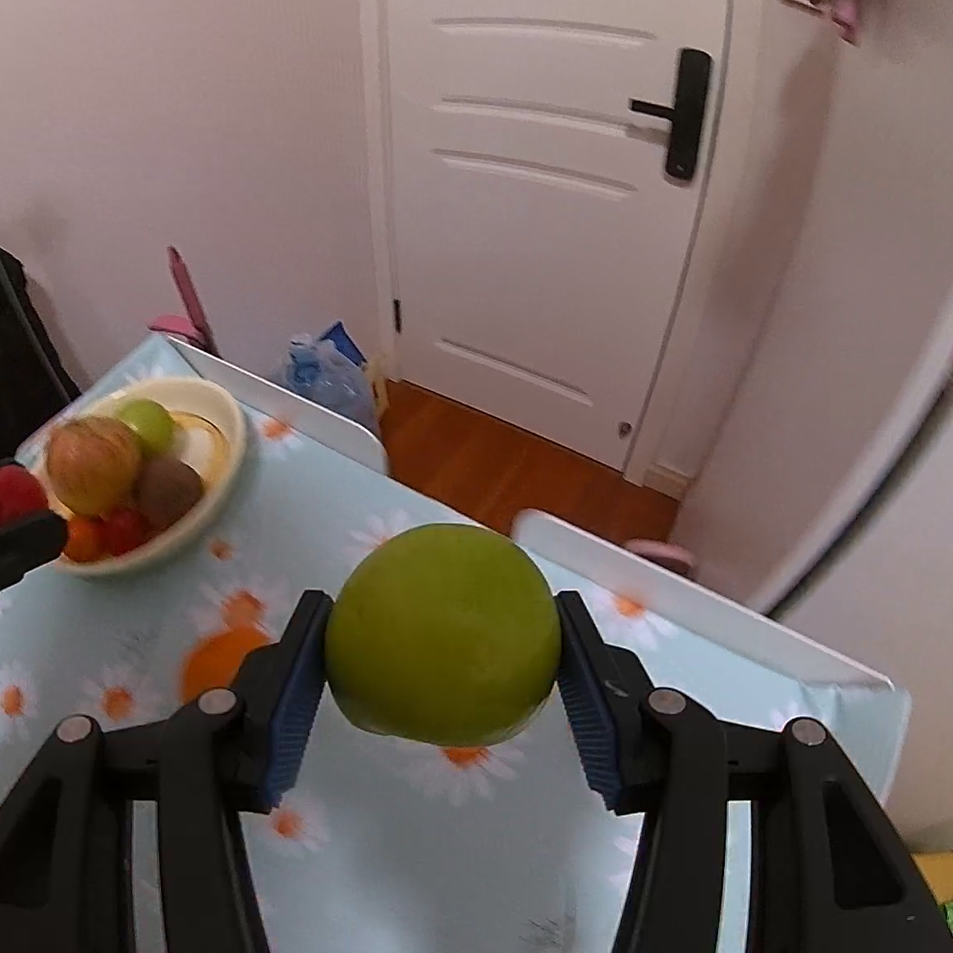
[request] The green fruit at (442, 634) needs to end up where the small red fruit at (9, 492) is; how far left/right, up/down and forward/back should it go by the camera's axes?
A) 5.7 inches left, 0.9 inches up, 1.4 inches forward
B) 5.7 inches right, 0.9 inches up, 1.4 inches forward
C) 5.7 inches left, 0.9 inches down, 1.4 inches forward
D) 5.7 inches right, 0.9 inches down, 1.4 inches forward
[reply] A) 5.7 inches left, 0.9 inches up, 1.4 inches forward
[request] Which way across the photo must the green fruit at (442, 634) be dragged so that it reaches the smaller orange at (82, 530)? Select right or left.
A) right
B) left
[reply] B) left
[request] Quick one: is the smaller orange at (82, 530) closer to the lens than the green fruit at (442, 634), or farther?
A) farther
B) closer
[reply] A) farther
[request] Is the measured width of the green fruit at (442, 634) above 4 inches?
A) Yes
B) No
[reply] B) No
